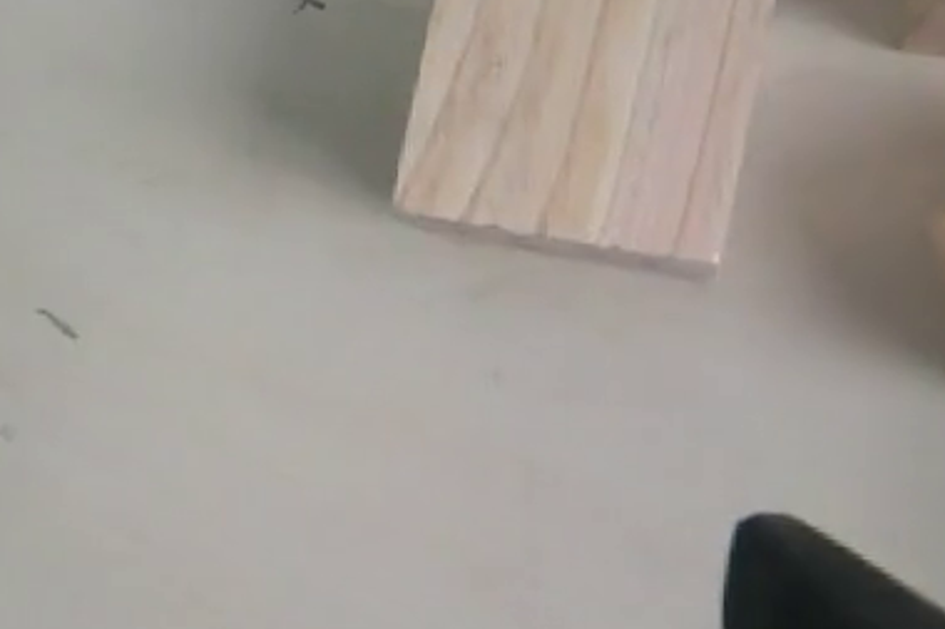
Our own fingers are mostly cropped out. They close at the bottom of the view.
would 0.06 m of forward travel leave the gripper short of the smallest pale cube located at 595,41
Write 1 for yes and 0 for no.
1
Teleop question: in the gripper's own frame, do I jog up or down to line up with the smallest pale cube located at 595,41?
up
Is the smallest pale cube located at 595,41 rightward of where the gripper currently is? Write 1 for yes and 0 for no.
1
